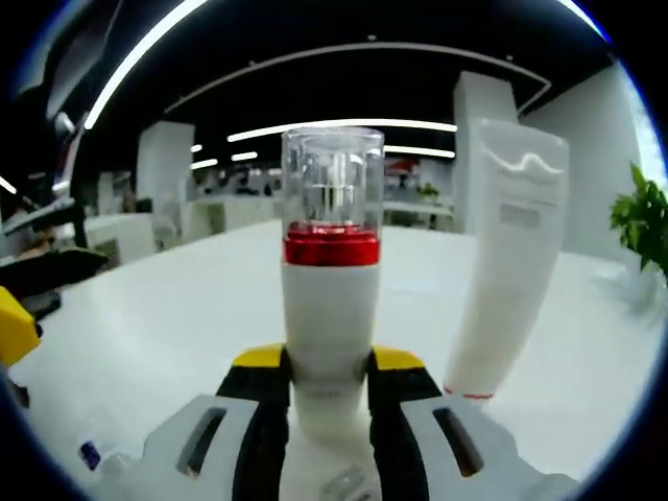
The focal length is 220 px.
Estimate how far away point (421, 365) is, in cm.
7.8
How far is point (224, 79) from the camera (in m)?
2.240
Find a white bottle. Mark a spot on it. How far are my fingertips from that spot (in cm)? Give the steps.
Where the fingertips would meet: pixel (348, 341), depth ≈ 12.8 cm
White bottle: pixel (332, 166), depth ≈ 7.5 cm
Ahead = object depth - fingertip depth = 7.5 - 12.8 = -5.3 cm
Right of the fingertips ≈ -1.1 cm
Down from the fingertips ≈ -8.5 cm
Total distance = √(ahead² + right² + down²) = √((-5.3)² + (-1.1)² + (-8.5)²) = 10.1 cm
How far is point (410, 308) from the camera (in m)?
0.269
